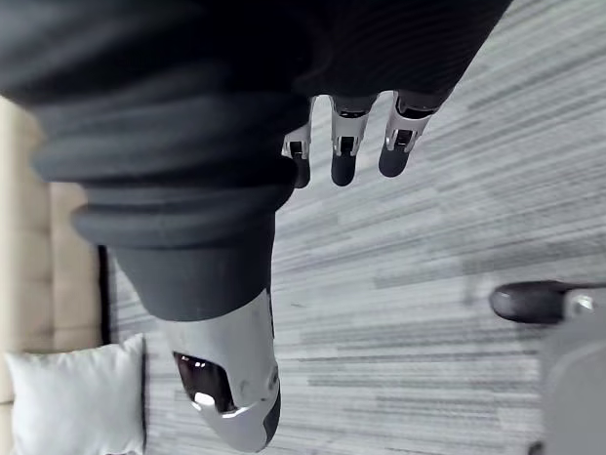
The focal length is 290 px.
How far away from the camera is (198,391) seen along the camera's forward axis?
0.066m

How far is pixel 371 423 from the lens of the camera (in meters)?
0.609

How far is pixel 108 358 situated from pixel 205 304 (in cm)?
127.8

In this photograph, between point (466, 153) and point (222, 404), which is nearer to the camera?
point (222, 404)

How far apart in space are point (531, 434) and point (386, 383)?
0.243 meters

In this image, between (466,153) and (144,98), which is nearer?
(144,98)

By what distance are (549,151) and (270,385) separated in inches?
24.77

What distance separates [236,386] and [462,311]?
580mm

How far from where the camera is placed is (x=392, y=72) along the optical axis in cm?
7.1

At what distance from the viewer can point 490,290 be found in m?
0.524

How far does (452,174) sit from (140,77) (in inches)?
24.79

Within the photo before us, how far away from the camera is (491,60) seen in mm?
571

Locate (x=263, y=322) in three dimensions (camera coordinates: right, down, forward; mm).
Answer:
(-10, 24, 71)

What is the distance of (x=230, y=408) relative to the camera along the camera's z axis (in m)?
0.069

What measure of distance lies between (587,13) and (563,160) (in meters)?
0.260

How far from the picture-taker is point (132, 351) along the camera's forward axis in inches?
42.73

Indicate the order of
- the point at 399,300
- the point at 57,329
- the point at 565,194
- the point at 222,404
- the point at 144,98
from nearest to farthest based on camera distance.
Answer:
the point at 144,98 → the point at 222,404 → the point at 565,194 → the point at 399,300 → the point at 57,329

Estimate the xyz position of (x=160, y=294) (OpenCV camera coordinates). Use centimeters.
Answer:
(-2.9, 1.4, 5.9)

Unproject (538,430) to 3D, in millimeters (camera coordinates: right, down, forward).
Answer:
(384, 330, 463)

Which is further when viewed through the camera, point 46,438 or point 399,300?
point 46,438

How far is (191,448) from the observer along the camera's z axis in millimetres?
889

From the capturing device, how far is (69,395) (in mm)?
921

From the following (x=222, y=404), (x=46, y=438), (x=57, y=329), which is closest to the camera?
(x=222, y=404)
